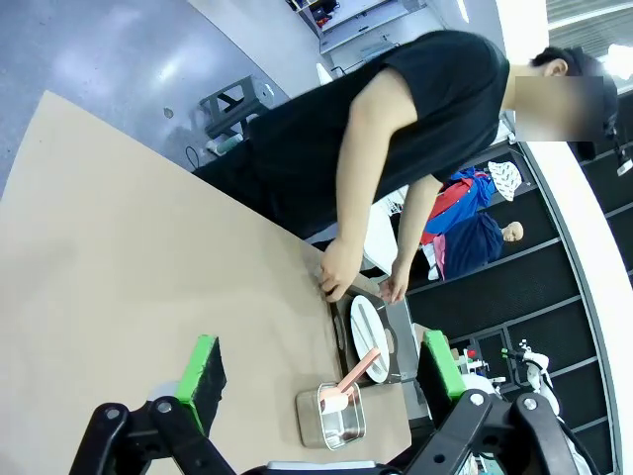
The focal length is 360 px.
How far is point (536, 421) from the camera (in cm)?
7.8
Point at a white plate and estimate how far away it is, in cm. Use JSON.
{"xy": [368, 327], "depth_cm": 101.3}
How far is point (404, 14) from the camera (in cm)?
390.9
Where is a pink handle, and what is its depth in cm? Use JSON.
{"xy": [359, 370], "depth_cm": 65.5}
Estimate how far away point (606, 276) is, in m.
3.435
